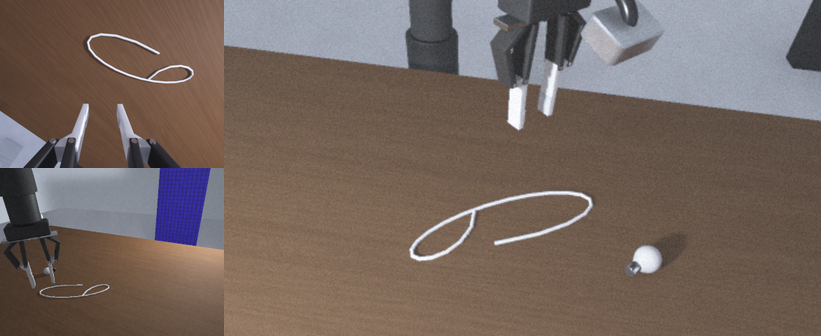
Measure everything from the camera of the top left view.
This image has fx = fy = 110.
Operator: Estimate depth: the point at (86, 92).
(A) 47 centimeters (B) 22 centimeters
Robot: B
Operator: depth from camera for the point at (114, 36)
(A) 11 centimeters (B) 3 centimeters (C) 6 centimeters (D) 19 centimeters
Robot: D
Operator: What's the range from the camera to the point at (115, 10)?
(A) 26 centimeters (B) 18 centimeters
Robot: B
